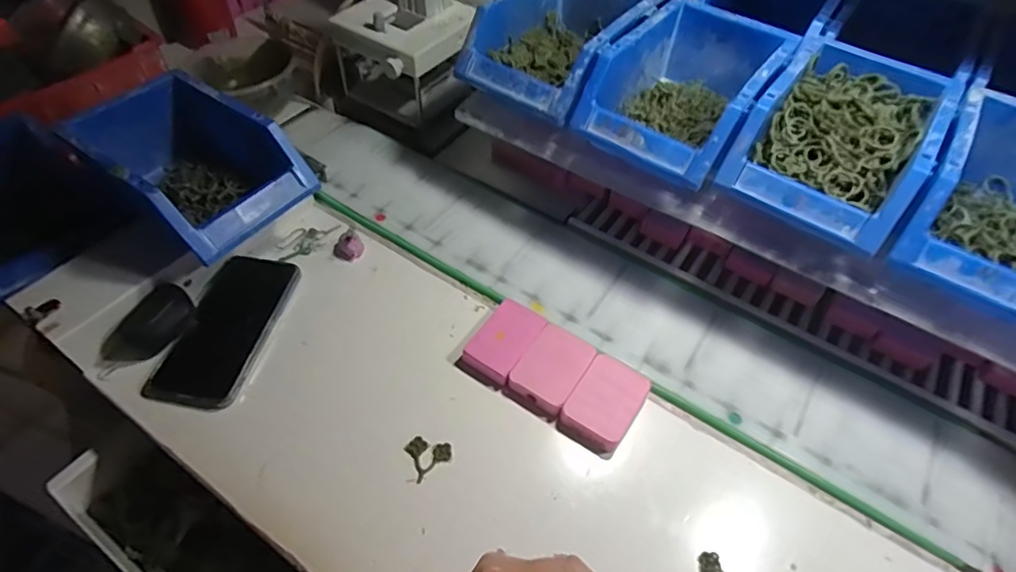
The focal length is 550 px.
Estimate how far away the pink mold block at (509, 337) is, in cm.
47.9
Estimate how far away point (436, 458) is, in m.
0.422
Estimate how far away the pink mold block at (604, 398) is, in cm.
44.4
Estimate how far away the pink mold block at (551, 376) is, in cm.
45.9
